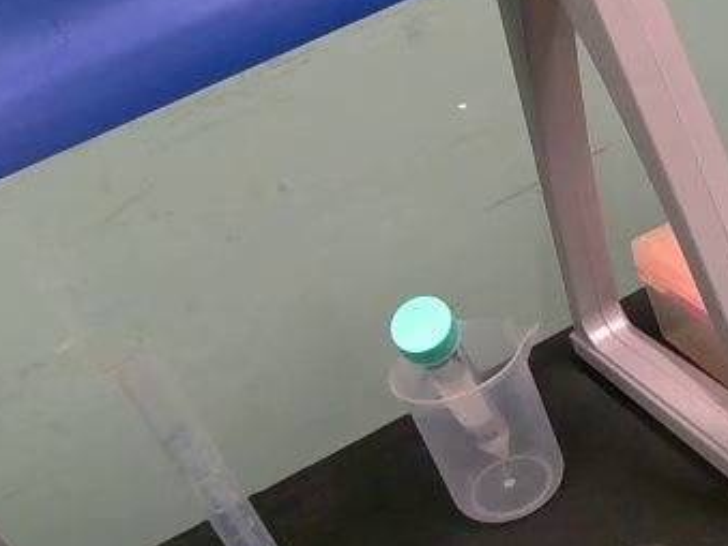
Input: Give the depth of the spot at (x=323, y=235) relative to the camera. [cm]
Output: 69.9cm.
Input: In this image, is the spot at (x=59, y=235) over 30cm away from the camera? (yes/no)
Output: Yes.
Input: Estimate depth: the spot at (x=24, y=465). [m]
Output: 0.730m.
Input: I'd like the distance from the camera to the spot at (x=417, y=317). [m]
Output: 0.313m.
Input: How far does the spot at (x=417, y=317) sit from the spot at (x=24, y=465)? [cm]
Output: 53.3cm.
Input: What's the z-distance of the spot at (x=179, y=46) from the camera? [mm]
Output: 242mm.
